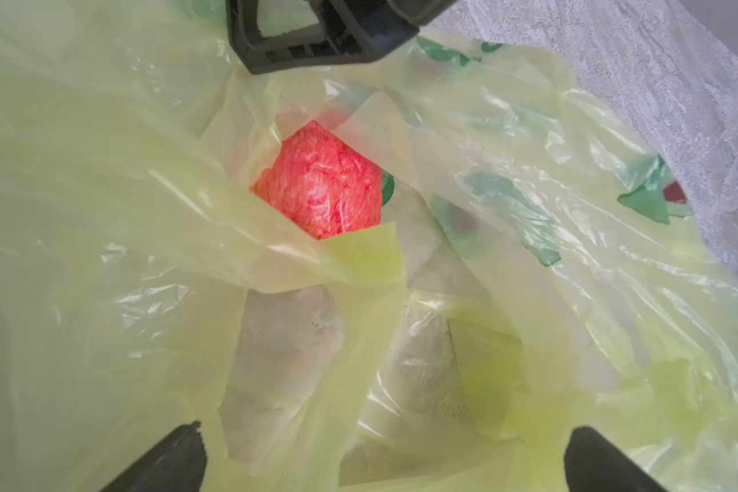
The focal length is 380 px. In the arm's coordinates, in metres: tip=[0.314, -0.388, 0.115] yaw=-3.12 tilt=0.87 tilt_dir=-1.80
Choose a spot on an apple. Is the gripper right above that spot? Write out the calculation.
Apple: at (323, 181)
Where the gripper would land: (332, 408)
Gap right in the picture ≈ -0.014 m
Gap up in the picture ≈ 0.092 m
Picture right, in the arm's axes = (cos(yaw), sin(yaw)) = (cos(-3.12), sin(-3.12)) = (-1.000, -0.022)
Picture up, in the arm's axes = (-sin(yaw), cos(yaw)) = (0.022, -1.000)
Move = gap right × picture right + gap up × picture up = -0.014 × (-1.000, -0.022) + 0.092 × (0.022, -1.000) = (0.016, -0.092) m
Goal = tip + move = (0.314, -0.388) + (0.016, -0.092) = (0.330, -0.480) m
Distance to move = √(0.016² + (-0.092)²) = 0.093 m
Lined up (within 0.02 m)? 0.093 ≥ 0.02, so no
